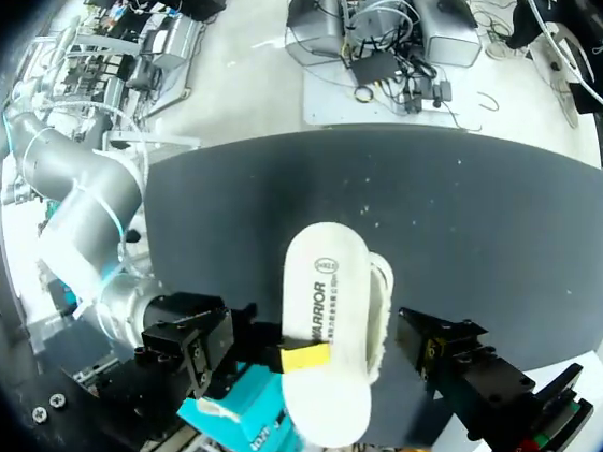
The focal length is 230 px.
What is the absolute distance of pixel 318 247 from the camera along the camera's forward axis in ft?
0.543

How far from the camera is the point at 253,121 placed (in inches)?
45.56

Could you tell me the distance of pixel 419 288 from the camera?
26.8cm

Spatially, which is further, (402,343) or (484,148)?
(484,148)

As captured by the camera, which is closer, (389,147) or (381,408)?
(389,147)

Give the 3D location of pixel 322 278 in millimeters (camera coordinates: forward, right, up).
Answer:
(166, 16, -39)

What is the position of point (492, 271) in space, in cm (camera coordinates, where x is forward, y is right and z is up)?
(22.0, 25.5, -5.8)

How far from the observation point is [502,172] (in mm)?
198

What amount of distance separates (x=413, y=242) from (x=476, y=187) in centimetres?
11.3

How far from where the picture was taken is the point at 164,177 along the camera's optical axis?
0.447 meters

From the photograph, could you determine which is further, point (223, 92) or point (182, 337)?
point (223, 92)

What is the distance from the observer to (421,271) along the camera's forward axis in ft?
0.867

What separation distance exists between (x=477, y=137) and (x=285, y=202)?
0.284 meters

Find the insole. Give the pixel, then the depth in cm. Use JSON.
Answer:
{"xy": [328, 293], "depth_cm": 16.5}

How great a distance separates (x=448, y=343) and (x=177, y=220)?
505mm

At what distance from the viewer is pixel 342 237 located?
0.527 ft

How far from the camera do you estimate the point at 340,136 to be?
28.2cm

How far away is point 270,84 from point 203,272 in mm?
1093
